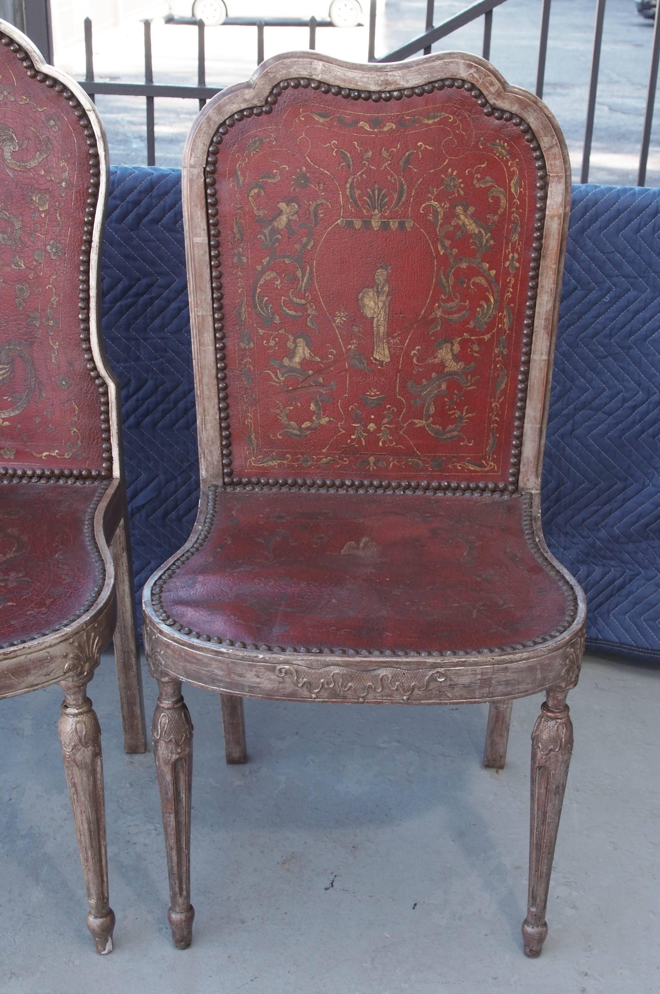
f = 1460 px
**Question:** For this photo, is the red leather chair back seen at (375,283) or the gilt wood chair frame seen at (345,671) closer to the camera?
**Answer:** The gilt wood chair frame

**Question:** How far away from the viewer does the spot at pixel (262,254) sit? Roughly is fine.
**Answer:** 1.9 m

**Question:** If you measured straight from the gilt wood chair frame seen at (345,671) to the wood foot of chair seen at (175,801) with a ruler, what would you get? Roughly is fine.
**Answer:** 0.3 m

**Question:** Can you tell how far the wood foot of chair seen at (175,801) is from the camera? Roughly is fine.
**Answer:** 1.7 m

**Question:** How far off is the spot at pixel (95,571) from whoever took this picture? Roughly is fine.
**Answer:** 1.8 m

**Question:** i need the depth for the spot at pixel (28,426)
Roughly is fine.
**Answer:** 2.0 m

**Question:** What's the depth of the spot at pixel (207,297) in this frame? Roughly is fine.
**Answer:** 1.9 m

